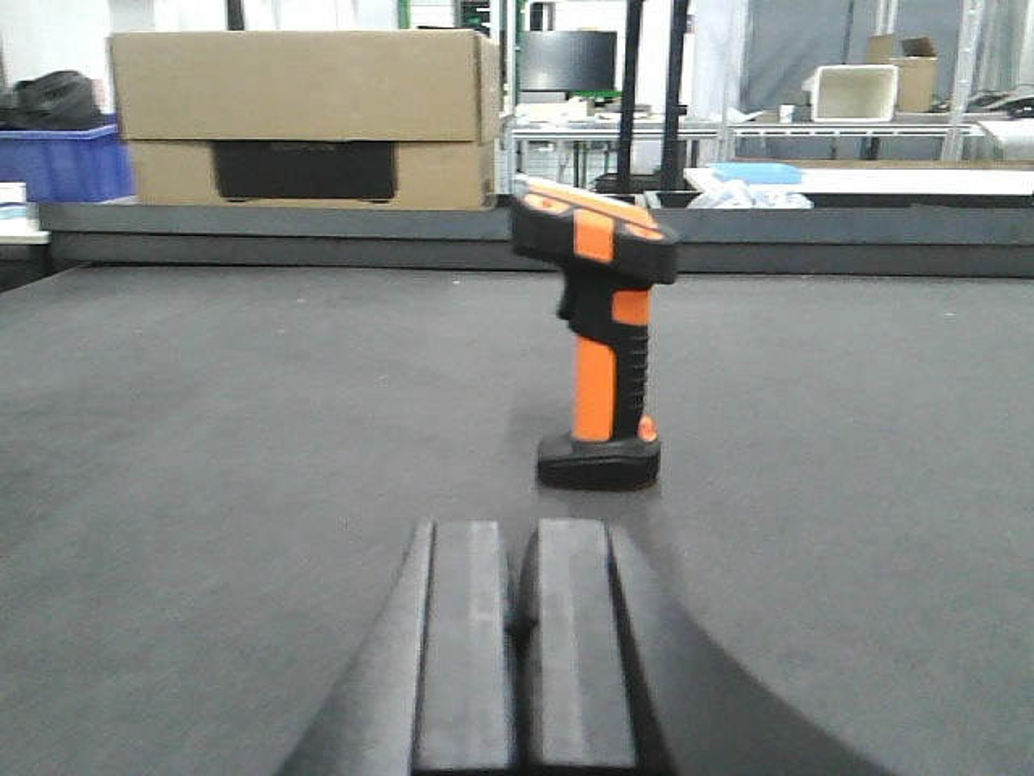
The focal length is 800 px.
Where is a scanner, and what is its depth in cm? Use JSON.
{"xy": [595, 346], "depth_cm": 47.0}
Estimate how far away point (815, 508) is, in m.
0.472
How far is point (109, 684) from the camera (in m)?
0.333
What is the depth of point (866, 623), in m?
0.371
